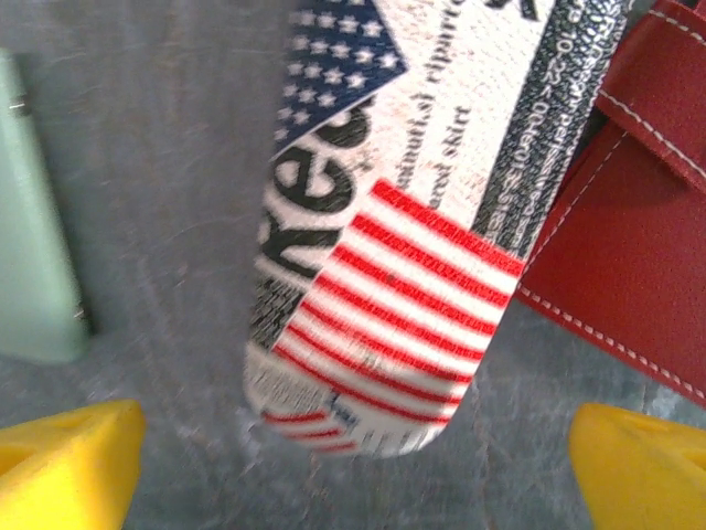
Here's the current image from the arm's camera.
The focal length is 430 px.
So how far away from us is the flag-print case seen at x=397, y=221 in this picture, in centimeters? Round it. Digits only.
9
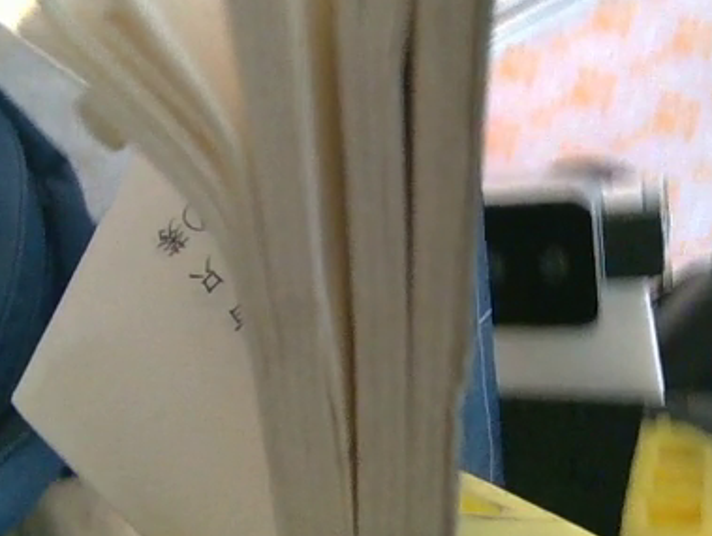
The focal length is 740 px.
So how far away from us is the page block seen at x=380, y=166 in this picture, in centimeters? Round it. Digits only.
5
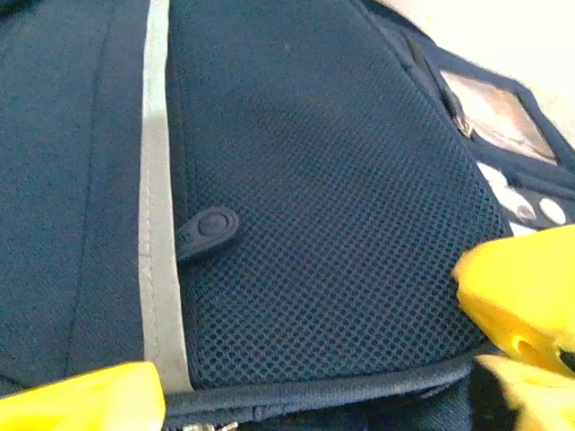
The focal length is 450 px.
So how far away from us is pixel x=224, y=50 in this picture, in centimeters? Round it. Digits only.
18
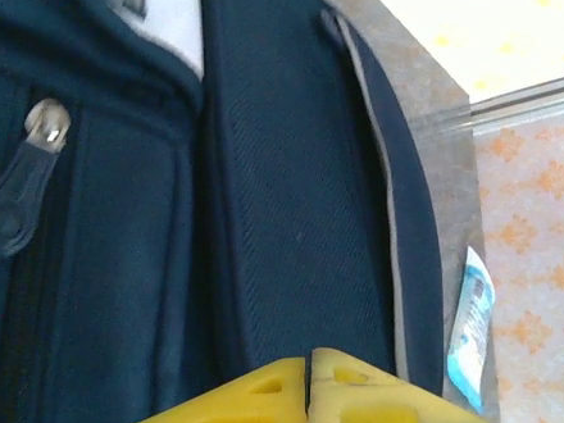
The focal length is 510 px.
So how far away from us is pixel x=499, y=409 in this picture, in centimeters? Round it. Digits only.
65
